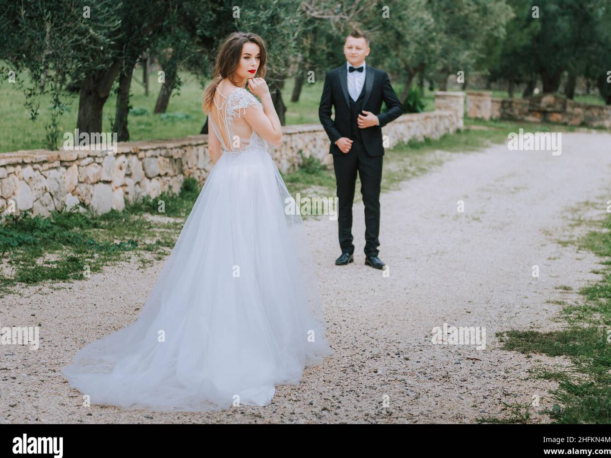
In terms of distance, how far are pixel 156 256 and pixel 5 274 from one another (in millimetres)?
1587

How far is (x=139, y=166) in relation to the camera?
10.0m

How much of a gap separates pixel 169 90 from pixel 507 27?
22475 mm

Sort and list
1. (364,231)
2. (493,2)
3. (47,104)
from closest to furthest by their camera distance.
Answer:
(364,231) → (47,104) → (493,2)

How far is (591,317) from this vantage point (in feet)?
20.1

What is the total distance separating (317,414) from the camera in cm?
415

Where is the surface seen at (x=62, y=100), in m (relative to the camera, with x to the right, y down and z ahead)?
(-6.33, -3.33, 18.83)

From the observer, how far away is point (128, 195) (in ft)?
32.2

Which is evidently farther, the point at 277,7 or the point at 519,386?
the point at 277,7

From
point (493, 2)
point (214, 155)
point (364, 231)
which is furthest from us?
point (493, 2)

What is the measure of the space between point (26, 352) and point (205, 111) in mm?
2079

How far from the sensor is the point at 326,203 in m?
11.6

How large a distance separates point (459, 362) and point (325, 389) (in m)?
1.11

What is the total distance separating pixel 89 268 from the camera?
7120mm

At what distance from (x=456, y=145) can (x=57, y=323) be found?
16.2m

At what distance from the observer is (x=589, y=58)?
2991 centimetres

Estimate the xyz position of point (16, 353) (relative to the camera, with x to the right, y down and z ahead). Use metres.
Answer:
(-1.99, 0.86, 4.99)

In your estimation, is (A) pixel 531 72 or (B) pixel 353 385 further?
(A) pixel 531 72

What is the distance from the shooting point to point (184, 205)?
33.9ft

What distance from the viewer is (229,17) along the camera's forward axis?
10248 millimetres

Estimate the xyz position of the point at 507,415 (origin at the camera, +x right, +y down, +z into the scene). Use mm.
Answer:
(1153, 1068, 4118)

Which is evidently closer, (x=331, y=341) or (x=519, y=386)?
(x=519, y=386)

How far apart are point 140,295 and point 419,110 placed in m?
17.2
